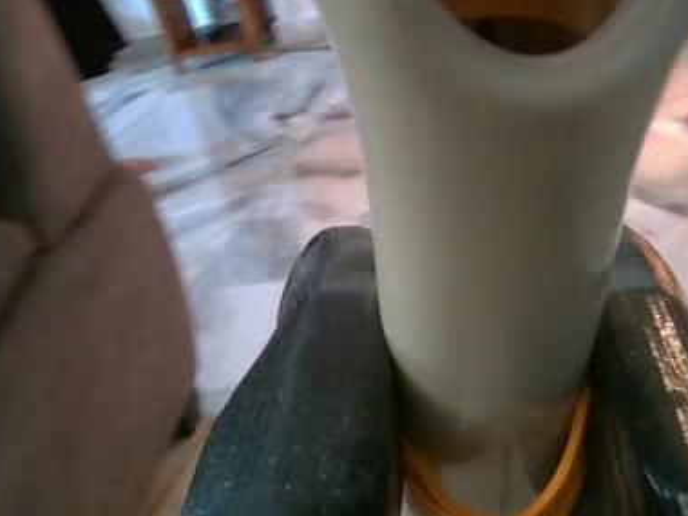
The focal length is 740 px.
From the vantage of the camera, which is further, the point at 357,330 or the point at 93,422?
the point at 93,422

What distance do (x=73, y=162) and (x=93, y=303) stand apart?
6.61 inches

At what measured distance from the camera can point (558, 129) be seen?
5.8 cm

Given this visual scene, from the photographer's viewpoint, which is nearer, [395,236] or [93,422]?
[395,236]

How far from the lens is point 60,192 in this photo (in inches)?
34.26

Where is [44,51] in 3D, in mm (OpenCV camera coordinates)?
(-341, -238, 869)

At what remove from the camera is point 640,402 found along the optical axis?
0.061 metres

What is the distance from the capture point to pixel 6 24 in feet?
2.735

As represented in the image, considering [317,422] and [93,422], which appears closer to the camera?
[317,422]

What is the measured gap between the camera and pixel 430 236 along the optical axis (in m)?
0.059

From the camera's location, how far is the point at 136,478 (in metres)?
0.951

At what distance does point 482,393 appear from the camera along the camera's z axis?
6.7 cm

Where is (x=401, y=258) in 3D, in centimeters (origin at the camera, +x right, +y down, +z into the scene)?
(0.5, 0.0, 6.2)

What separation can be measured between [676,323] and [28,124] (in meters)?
0.880

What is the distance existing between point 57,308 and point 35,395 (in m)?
0.091

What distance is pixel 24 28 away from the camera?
85.0 centimetres

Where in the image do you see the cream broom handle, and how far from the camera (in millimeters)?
(511,142), 58 millimeters

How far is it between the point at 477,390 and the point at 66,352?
829mm
